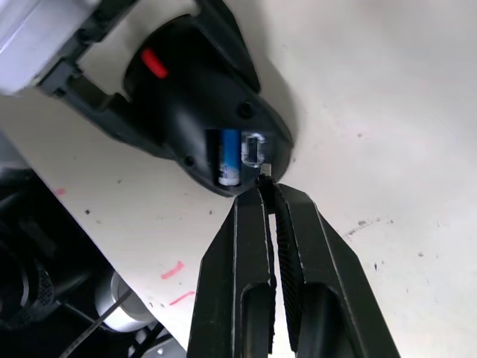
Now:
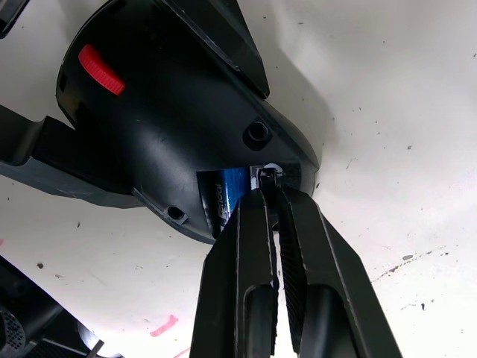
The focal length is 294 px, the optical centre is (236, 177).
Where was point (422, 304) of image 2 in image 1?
[375, 265]
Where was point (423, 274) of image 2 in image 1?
[374, 238]
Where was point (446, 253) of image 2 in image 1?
[392, 222]
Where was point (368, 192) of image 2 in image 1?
[331, 168]
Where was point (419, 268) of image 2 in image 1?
[371, 233]
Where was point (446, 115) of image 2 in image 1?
[387, 114]
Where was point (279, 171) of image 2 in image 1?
[261, 140]
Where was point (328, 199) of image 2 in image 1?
[302, 171]
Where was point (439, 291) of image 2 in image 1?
[387, 255]
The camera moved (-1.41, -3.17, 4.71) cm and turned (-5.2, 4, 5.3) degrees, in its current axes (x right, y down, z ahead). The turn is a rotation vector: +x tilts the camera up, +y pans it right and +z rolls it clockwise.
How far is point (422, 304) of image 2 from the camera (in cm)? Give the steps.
Same point in image 1: (375, 265)
Lens distortion: small
Corrected for the turn = (375, 265) rotated by (5.2, -4, -5.3) degrees = (354, 223)
Shift in y = 223 - 304 = -81 px
Pixels from centre = 223 - 177 = 46 px
Depth = (focal length * move down - pixels from centre * move ahead) / shift = (294 * (-3.17) - 46 * 4.71) / (-81) = (-931.98 - 216.66) / (-81) = -1148.64 / (-81) = 14.2 cm
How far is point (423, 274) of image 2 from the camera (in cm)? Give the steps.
Same point in image 1: (374, 238)
Lens distortion: small
Corrected for the turn = (374, 238) rotated by (5.2, -4, -5.3) degrees = (352, 198)
Shift in y = 198 - 274 = -76 px
Pixels from centre = 198 - 177 = 21 px
Depth = (focal length * move down - pixels from centre * move ahead) / shift = (294 * (-3.17) - 21 * 4.71) / (-76) = (-931.98 - 98.91) / (-76) = -1030.89 / (-76) = 13.6 cm
